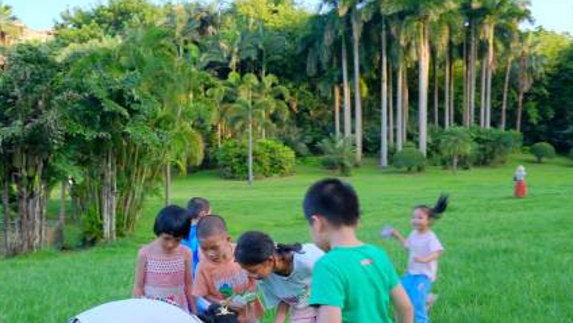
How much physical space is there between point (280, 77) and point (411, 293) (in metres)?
51.0

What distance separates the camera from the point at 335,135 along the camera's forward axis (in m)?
49.4

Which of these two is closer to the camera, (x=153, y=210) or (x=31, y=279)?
(x=31, y=279)

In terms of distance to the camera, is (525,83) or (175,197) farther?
(525,83)

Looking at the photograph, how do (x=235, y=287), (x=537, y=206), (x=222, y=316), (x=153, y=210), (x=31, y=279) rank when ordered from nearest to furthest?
(x=222, y=316), (x=235, y=287), (x=31, y=279), (x=537, y=206), (x=153, y=210)

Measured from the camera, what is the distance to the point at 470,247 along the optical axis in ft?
38.7

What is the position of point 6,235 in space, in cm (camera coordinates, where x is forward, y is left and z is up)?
(1823, 775, -205)

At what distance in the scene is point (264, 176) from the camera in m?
45.5

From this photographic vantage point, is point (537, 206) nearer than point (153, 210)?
Yes

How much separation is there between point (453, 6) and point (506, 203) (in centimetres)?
2780

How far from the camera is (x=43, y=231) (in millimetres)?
18609

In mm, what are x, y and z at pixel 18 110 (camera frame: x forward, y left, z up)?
(17446, 7022, 1348)

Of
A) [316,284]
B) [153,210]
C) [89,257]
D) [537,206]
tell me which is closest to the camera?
[316,284]

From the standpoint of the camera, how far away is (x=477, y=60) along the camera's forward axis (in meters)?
54.3

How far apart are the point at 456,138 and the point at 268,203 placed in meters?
21.7

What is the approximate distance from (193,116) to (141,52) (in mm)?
3020

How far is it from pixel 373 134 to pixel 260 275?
5130 centimetres

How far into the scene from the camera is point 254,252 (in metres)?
3.61

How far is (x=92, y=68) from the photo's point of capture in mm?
18762

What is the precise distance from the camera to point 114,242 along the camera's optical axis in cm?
1888

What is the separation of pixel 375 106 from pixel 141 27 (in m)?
39.8

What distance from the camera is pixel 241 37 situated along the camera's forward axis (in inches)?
2088

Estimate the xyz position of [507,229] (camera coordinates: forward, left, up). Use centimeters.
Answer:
(1455, -467, -144)
